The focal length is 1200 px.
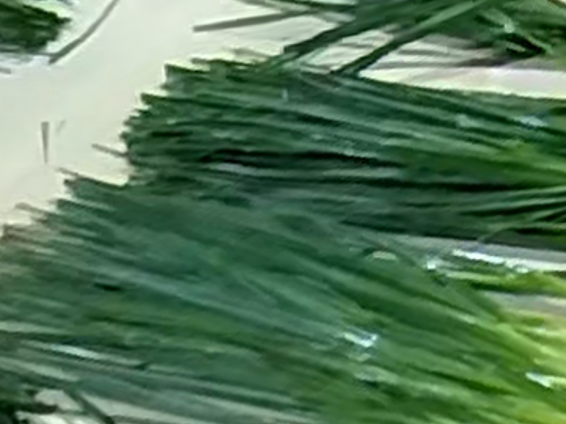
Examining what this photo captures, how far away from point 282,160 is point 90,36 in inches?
18.40

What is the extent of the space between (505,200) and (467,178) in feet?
0.154

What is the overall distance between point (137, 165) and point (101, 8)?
45.7cm

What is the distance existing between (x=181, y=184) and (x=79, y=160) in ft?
0.401

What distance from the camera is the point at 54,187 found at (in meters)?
1.269

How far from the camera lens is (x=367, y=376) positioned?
962 mm

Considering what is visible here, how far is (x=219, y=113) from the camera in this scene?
1369 mm

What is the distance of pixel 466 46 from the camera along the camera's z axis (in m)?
1.704

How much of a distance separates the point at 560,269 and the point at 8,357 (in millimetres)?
537

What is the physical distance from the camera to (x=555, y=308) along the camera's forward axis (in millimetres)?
1145

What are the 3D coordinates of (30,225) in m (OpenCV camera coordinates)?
(-0.233, 0.013, 1.170)

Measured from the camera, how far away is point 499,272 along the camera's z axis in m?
1.173

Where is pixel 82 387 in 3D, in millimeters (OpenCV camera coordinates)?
(-161, 143, 1004)

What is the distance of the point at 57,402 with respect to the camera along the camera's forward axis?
99.3cm

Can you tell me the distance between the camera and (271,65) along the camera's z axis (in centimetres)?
146.6

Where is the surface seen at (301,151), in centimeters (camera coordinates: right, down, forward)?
(2.1, -6.4, 128.9)

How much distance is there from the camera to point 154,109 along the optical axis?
1.398m

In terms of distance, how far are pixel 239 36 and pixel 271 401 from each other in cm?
78.4
